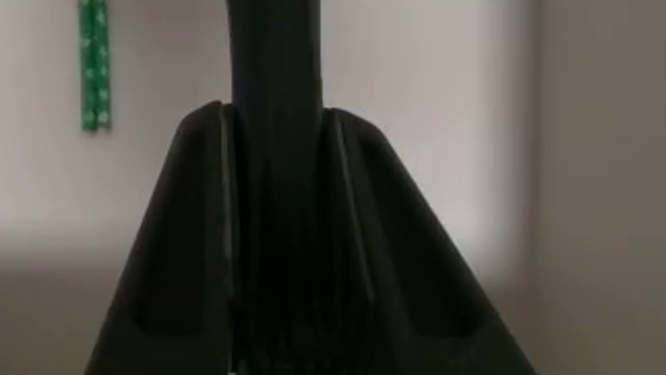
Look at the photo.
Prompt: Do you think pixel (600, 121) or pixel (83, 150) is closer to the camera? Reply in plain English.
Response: That would be pixel (600, 121).

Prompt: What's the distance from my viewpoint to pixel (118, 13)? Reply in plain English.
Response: Approximately 13.4 in.

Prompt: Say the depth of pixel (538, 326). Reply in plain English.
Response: 13.9 in.

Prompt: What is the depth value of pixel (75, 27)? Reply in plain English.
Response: Roughly 13.4 in.

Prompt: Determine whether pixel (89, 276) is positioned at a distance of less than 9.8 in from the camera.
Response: no

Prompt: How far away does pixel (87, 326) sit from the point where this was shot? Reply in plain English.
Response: Maybe 13.9 in.

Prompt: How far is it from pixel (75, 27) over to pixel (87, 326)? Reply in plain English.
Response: Straight line: 6.4 in.

